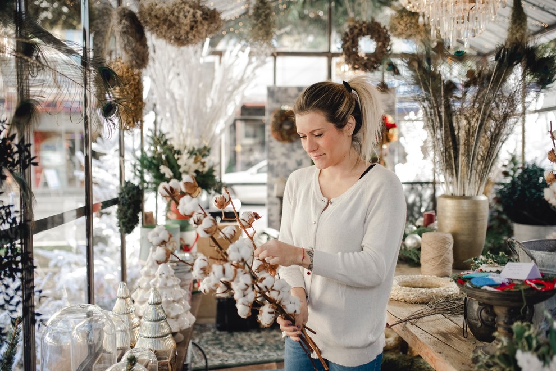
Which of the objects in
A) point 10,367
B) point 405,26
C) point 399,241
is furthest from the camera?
point 405,26

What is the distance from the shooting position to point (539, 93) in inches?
102

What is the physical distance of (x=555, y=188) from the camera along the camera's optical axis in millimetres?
1825

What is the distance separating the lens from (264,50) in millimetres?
4762

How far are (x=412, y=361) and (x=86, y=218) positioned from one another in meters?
1.84

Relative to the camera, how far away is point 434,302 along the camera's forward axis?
6.58 feet

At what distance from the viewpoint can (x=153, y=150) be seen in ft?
12.4

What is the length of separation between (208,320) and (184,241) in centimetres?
121

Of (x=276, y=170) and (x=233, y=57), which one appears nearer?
(x=233, y=57)

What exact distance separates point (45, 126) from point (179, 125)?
211 centimetres

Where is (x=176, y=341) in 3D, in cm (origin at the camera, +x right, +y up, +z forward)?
(-48, -74, 233)

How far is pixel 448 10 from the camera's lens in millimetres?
3213

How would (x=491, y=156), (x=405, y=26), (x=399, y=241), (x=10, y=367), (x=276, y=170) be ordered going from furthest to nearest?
(x=276, y=170)
(x=405, y=26)
(x=491, y=156)
(x=399, y=241)
(x=10, y=367)

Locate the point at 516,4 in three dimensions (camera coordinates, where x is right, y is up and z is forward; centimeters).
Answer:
(227, 172, 467)

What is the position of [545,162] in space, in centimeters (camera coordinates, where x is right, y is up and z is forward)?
(335, 29, 616)

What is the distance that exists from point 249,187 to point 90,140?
4792mm

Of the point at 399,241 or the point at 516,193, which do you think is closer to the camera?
the point at 399,241

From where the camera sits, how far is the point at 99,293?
9.67 ft

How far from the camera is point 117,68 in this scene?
2861 millimetres

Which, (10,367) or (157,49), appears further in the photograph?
(157,49)

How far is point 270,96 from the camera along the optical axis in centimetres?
676

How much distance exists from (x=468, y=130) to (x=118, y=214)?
86.1 inches

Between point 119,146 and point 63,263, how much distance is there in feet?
4.78
